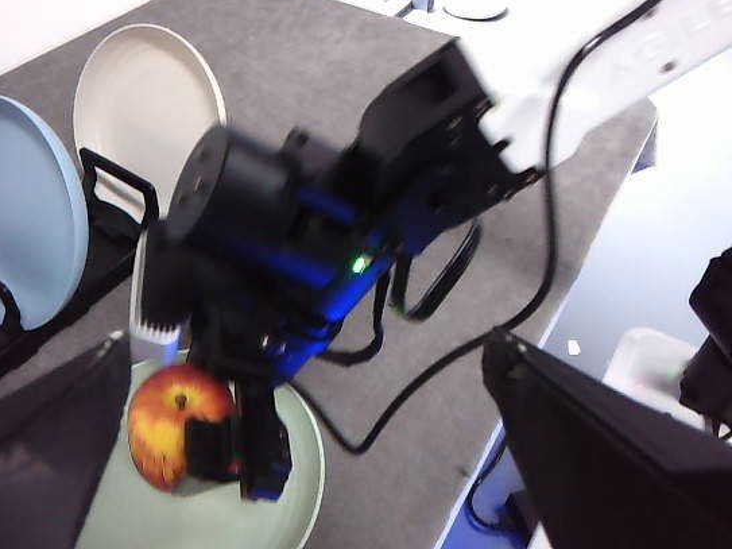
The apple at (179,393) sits 8.3 inches from the gripper's fingertips.
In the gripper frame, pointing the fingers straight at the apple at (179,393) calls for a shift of 2.7 inches left and 4.7 inches down.
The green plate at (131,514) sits 15.0 inches from the gripper's fingertips.
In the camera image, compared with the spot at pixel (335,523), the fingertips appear higher.
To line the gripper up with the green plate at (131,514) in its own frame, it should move 5.0 inches left and 10.7 inches down.
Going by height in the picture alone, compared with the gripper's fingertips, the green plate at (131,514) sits lower.
